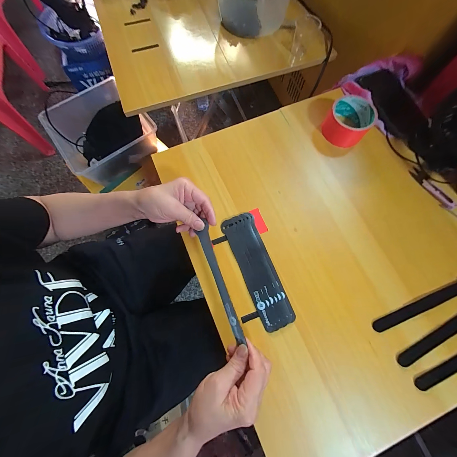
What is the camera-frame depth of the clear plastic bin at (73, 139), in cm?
74.9
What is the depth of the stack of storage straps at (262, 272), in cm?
36.1
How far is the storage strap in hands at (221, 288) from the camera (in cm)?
30.6
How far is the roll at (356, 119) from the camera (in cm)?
41.8
